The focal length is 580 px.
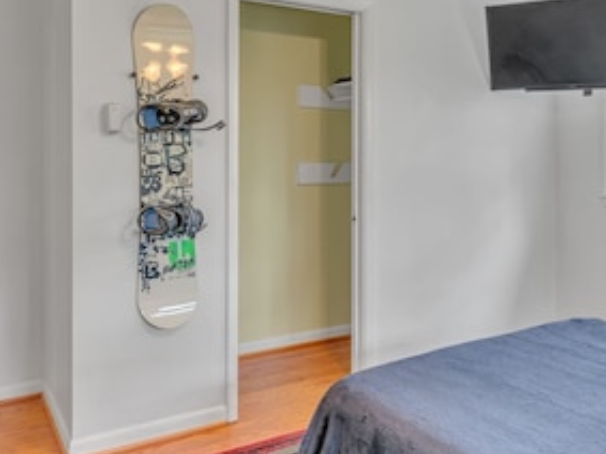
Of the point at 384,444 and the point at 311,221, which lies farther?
the point at 311,221

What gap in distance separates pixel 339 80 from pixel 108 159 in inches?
78.7

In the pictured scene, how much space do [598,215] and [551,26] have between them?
1.29 metres

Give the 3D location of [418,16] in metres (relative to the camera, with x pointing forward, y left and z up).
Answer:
(3.27, -0.67, 1.24)

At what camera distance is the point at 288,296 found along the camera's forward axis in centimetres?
398

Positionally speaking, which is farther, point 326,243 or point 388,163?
point 326,243

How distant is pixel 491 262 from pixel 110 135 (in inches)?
97.7

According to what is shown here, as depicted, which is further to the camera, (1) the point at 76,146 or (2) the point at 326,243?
(2) the point at 326,243

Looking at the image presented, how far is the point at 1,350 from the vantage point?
303 cm

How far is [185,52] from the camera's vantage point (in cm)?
249

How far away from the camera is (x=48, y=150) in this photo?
287 centimetres

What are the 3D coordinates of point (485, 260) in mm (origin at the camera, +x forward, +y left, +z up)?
(3705, -1128, -182)

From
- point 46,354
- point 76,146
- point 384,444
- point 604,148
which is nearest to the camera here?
point 384,444

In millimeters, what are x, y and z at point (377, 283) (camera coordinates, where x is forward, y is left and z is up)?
(3280, -407, -293)

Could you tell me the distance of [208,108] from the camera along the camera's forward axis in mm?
2605

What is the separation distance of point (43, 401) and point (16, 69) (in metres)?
1.73

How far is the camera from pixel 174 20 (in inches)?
96.6

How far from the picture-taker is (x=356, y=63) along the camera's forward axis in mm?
3113

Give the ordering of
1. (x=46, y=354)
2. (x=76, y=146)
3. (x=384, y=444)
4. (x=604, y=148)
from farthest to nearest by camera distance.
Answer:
1. (x=604, y=148)
2. (x=46, y=354)
3. (x=76, y=146)
4. (x=384, y=444)

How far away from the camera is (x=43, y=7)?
2868 mm

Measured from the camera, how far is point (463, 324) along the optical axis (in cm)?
367

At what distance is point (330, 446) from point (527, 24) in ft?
8.45

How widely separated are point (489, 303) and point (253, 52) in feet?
7.18
